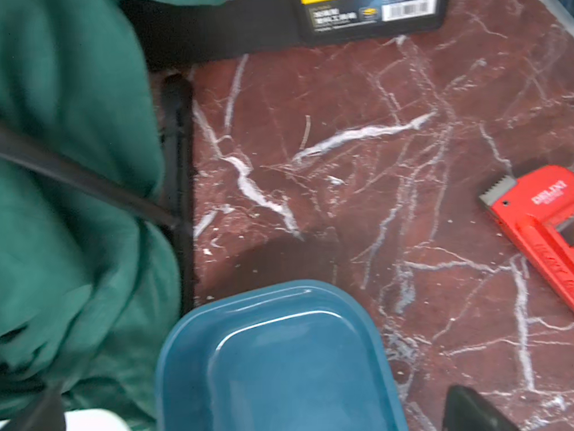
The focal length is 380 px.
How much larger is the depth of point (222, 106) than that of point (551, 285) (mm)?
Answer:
by 112mm
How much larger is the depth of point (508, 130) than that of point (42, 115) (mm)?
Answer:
by 111mm
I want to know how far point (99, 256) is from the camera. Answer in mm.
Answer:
322mm or so.
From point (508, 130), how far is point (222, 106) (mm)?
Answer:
Roughly 267mm.
